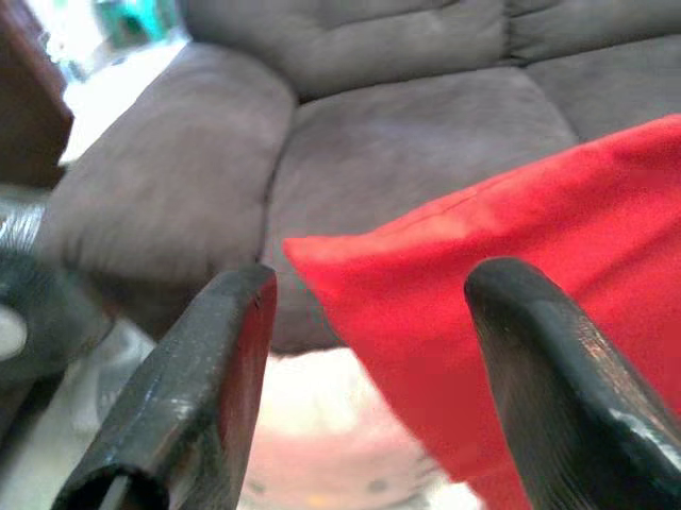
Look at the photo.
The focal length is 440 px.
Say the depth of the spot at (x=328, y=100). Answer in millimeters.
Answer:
~895 millimeters
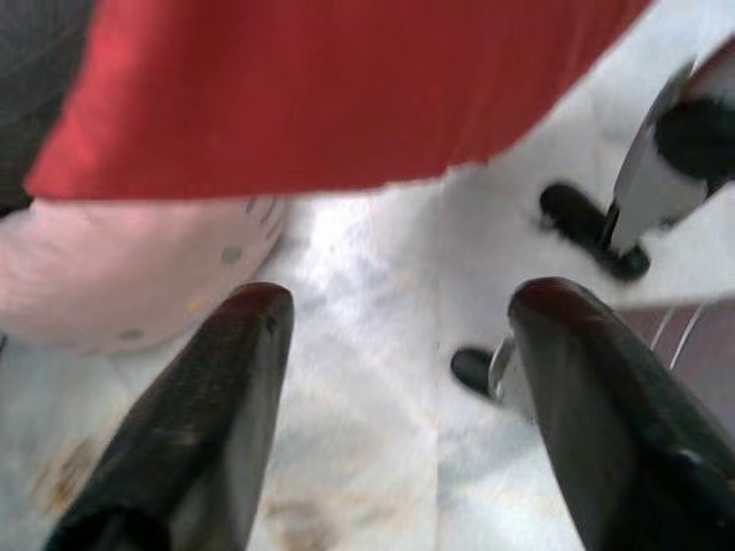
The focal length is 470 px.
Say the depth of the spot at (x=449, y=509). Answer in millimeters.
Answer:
~671 millimeters
